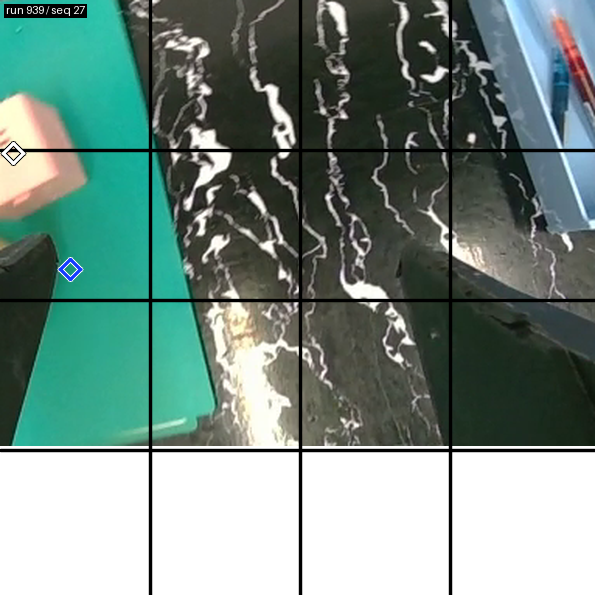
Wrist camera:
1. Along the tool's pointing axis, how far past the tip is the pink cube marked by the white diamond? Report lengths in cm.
about 16.6 cm
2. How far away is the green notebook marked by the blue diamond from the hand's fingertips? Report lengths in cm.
about 29.7 cm
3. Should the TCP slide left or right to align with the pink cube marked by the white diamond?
left
